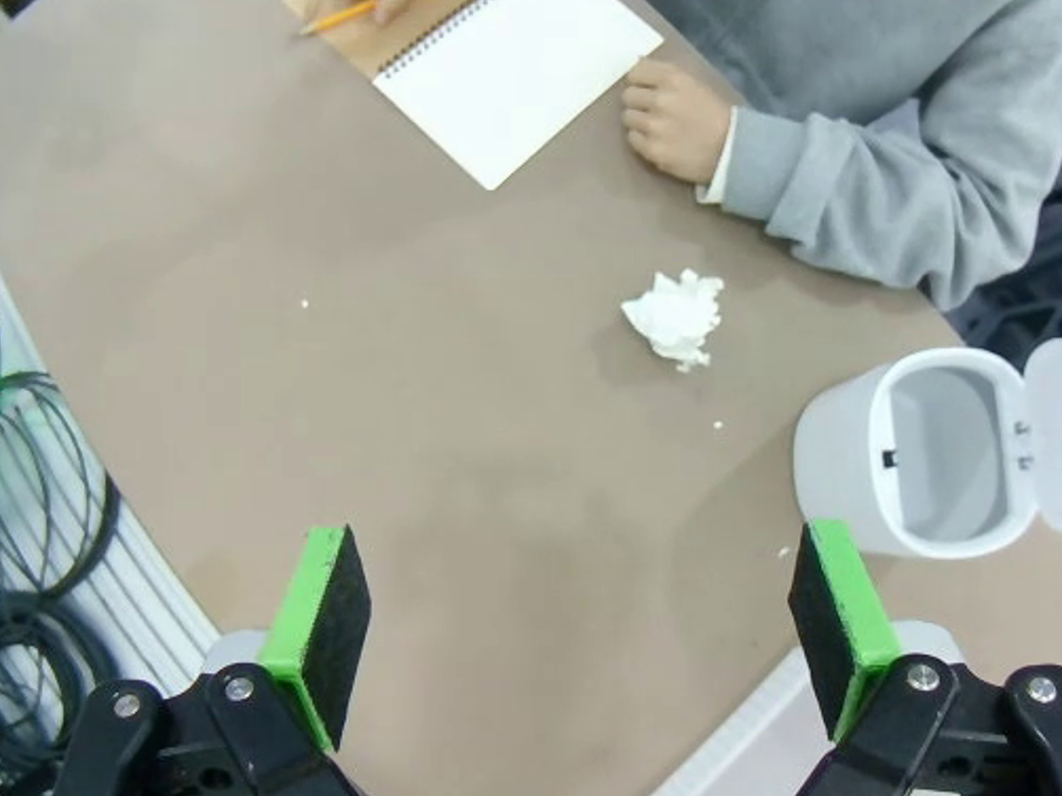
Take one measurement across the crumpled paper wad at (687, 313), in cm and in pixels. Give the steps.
Physical size: about 7.5 cm
Endpoints: (649, 348), (724, 282)
Size in pixels = sqrt((724 - 649)^2 + (348 - 282)^2) = 100 px
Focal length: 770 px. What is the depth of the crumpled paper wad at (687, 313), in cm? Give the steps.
Distance = focal length * physical size / size in pixels = 770 * 7.5 / 100 = 57.8 cm
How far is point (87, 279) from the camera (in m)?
0.510
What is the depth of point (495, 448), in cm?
54.5
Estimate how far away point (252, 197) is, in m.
0.548
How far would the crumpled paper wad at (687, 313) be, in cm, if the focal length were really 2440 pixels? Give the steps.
Distance = focal length * physical size / size in pixels = 2440 * 7.5 / 100 = 183.0 cm
